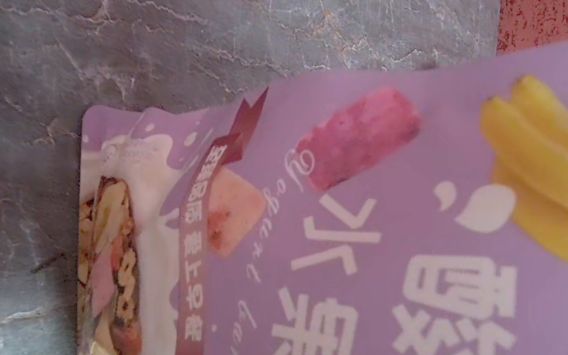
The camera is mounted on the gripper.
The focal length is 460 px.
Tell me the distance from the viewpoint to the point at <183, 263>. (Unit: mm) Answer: 123mm from the camera.
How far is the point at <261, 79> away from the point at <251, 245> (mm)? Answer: 184mm
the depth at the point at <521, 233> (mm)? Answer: Maybe 79mm.
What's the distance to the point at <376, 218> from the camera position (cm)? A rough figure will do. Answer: That's 9cm.
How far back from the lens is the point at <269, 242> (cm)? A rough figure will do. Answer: Somewhere near 11cm.
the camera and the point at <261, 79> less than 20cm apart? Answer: no
